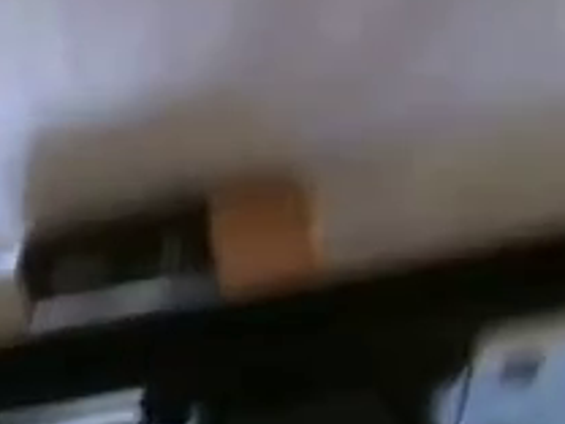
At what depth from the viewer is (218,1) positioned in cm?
11.4

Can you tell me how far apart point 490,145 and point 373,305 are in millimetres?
43

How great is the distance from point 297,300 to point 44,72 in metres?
0.080

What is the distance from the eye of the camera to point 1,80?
11.9 centimetres

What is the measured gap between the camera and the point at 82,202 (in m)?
0.149

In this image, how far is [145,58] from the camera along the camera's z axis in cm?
12.1

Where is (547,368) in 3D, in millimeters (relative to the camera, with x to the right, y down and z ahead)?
(53, 31, 190)

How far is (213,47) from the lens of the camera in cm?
12.1

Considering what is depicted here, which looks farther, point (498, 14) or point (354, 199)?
point (354, 199)

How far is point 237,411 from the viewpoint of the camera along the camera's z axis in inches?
7.02

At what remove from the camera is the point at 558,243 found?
186 mm

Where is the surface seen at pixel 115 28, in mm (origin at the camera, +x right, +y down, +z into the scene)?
(-22, -25, 115)

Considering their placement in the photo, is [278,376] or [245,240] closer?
[245,240]

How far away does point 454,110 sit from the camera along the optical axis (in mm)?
144

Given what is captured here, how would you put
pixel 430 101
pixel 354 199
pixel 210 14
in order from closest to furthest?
pixel 210 14
pixel 430 101
pixel 354 199

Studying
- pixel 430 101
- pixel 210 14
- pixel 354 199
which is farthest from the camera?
pixel 354 199

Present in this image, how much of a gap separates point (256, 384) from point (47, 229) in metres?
0.054

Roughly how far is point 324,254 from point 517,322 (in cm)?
3.9

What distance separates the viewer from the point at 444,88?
0.139 metres

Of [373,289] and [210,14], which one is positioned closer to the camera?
[210,14]

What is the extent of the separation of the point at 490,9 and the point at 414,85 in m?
0.018

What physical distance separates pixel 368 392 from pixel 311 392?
0.43 inches

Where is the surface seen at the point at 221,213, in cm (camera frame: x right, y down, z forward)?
(-1.1, 0.0, 15.2)
